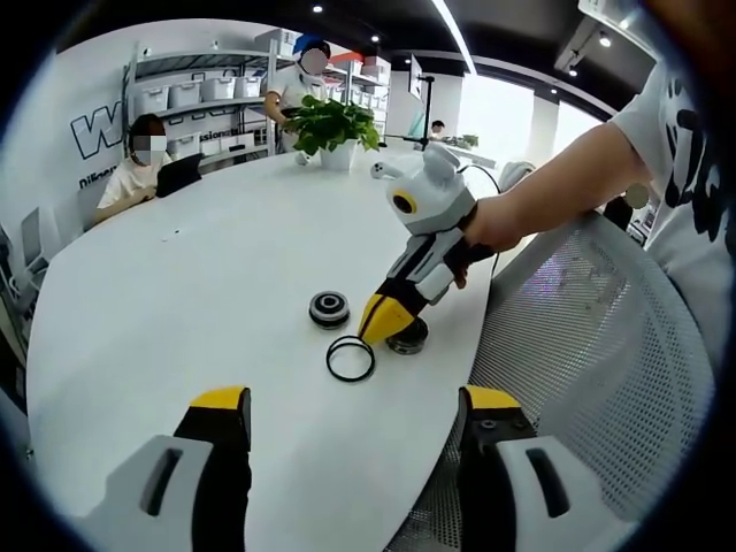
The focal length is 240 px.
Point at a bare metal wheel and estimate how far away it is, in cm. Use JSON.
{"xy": [405, 338], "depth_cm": 23.0}
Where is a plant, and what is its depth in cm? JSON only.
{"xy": [335, 121], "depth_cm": 70.8}
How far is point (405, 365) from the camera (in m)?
0.222
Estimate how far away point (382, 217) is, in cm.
50.3
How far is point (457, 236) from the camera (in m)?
0.202
